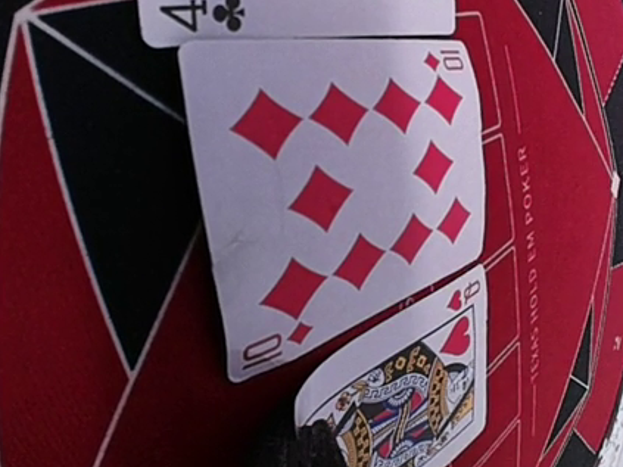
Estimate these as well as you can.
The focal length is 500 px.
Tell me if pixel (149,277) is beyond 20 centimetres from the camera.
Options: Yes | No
No
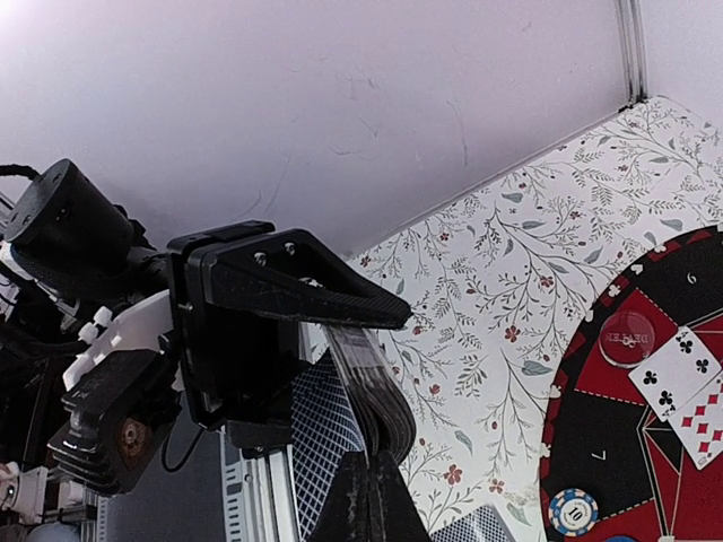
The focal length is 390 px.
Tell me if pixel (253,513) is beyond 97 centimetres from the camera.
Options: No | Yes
No
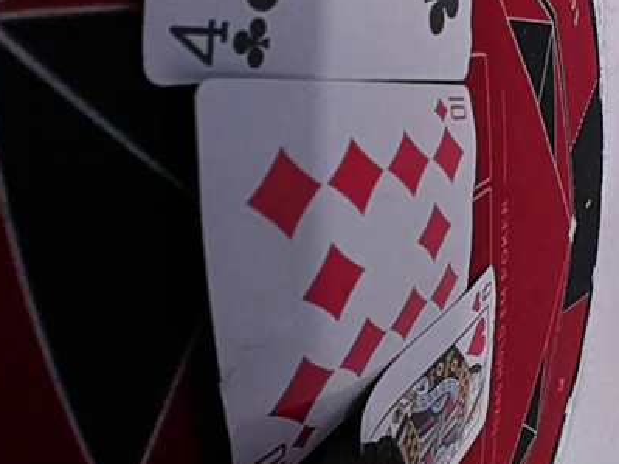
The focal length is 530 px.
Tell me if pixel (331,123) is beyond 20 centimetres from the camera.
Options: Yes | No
No
